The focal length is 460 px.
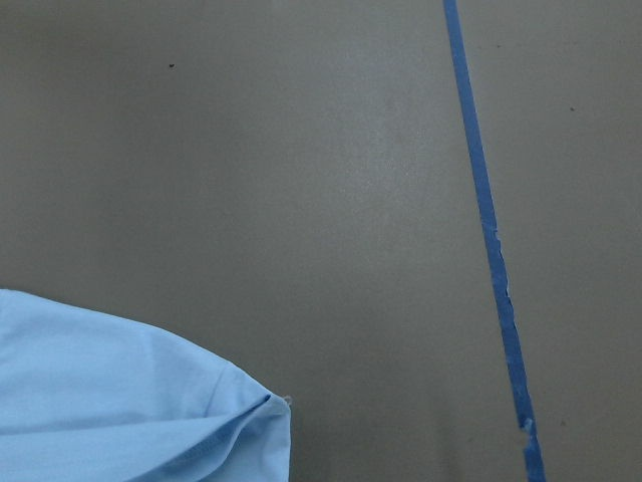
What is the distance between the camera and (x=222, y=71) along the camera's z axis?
13.64 inches

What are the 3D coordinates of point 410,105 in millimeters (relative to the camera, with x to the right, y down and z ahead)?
(64, -97, 338)

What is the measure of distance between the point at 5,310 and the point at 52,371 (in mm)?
51

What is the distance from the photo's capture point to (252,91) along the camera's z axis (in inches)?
13.43

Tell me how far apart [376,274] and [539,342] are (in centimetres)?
10.8

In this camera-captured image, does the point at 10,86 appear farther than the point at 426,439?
Yes

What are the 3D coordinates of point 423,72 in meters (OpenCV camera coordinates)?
(0.076, -0.125, 0.347)

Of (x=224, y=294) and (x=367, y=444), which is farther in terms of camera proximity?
(x=224, y=294)

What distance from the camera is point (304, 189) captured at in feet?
1.041

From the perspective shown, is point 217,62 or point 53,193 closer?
point 53,193

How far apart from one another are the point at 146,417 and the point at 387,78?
0.280m

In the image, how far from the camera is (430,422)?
27.2cm

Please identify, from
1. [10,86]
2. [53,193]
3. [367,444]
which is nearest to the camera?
[367,444]

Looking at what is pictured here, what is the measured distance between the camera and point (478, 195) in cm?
31.7

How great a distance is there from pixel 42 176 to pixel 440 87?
0.290 meters

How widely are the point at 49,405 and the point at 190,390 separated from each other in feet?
0.271

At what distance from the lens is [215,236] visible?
0.307 m

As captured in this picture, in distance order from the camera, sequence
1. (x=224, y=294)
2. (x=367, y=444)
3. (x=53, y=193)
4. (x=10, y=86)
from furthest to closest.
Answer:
1. (x=10, y=86)
2. (x=53, y=193)
3. (x=224, y=294)
4. (x=367, y=444)

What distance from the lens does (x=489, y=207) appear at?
314mm

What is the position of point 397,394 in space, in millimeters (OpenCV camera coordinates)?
(45, 92, 276)

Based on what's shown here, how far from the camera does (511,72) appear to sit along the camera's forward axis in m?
0.348

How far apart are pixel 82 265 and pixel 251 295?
0.112m

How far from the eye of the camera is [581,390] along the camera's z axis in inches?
10.94
